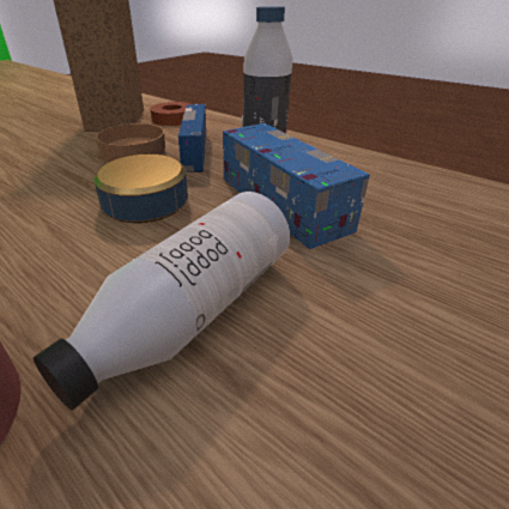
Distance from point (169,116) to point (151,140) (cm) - 13.6 centimetres
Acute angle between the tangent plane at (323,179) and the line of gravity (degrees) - 89°
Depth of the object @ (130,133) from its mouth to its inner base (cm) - 1.9 centimetres
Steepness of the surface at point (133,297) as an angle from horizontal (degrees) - 31°
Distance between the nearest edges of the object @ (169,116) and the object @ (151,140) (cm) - 7.0 centimetres
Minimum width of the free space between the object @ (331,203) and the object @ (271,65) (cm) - 3.8 centimetres
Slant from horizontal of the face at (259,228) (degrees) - 43°
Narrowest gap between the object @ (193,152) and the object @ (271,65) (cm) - 4.9 centimetres
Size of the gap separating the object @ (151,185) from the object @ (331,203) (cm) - 4.9 centimetres
